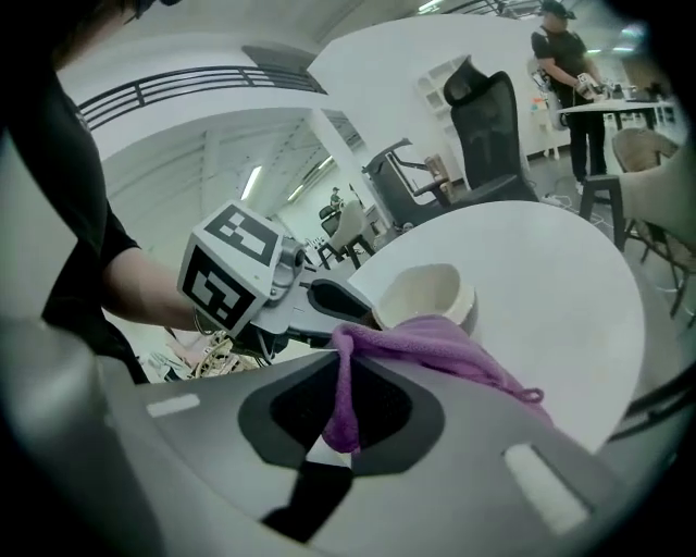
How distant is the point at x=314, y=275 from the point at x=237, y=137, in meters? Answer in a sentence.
The actual distance between the point at x=237, y=137 and the point at x=314, y=275 is close to 3.103 meters.
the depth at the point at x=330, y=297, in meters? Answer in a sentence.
From the lens, the point at x=330, y=297 is about 0.194 meters away.
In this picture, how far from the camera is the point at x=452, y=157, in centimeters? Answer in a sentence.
The camera sees the point at x=452, y=157 at a depth of 211.8 centimeters.
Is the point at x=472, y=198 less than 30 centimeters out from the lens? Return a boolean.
False
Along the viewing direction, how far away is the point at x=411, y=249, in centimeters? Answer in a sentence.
From the lens, the point at x=411, y=249 is about 37.3 centimeters away.
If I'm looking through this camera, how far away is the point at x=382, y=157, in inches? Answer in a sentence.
The point at x=382, y=157 lies at roughly 67.3 inches from the camera.
